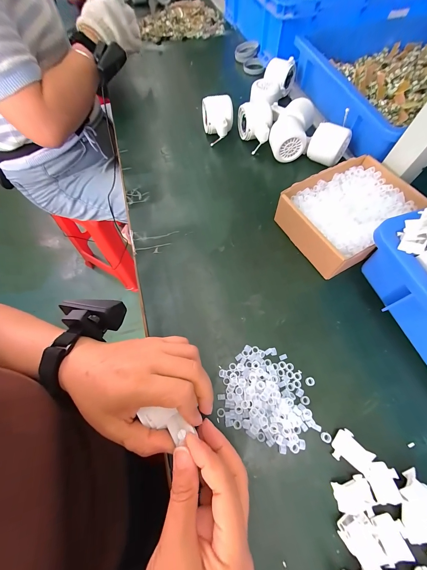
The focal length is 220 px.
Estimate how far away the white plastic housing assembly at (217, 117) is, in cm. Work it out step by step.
Edges: (208, 96), (212, 146)
Real size ≈ 9.8 cm
Size in pixels = √((212 − 208)² + (146 − 96)²) = 50 px
Depth = focal length × real size / size in pixels = 220 × 9.8 / 50 = 43.1 cm
